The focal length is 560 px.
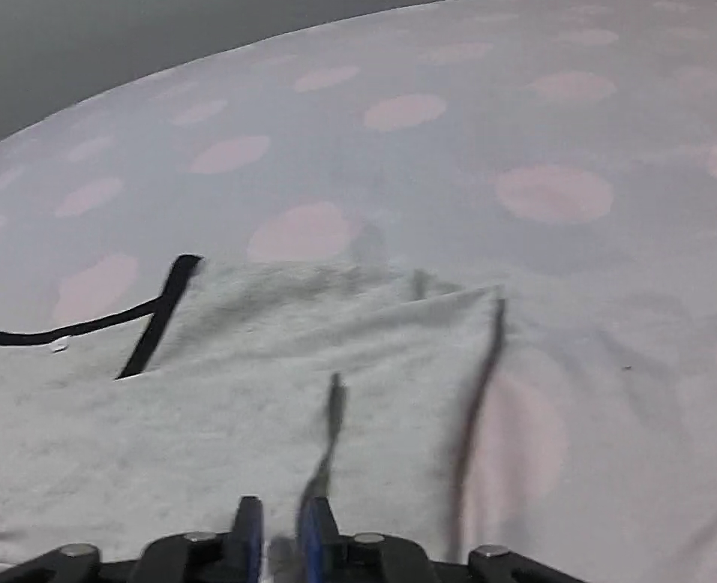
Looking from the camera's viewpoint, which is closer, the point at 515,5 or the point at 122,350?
the point at 122,350

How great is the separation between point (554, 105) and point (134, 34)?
1.502m

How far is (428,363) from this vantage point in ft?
0.716

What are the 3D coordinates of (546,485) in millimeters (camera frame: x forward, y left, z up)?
(173, -65, -63)

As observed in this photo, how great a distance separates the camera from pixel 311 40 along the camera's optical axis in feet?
2.459

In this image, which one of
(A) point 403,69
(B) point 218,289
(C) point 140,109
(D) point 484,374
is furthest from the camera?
(C) point 140,109

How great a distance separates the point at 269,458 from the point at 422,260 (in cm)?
14.0

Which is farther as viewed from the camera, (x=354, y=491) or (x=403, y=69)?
(x=403, y=69)

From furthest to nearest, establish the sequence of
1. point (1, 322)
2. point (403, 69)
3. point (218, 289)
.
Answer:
1. point (403, 69)
2. point (1, 322)
3. point (218, 289)

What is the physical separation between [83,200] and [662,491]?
1.631 feet

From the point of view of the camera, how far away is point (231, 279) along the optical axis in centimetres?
27.6

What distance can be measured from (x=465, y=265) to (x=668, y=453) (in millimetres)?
135

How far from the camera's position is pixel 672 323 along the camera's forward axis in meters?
0.216

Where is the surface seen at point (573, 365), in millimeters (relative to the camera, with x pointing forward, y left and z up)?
(211, -86, -27)

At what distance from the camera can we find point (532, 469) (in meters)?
0.179

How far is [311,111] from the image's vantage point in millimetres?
494

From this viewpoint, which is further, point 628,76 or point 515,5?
point 515,5

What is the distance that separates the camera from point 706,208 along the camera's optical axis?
27.3cm

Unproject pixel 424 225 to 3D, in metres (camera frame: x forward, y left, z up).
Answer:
(0.307, -0.037, 0.037)

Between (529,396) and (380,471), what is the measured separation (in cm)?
6.6

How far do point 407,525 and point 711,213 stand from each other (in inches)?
9.68

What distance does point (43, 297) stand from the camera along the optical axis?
1.153 ft

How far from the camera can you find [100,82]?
1580 mm
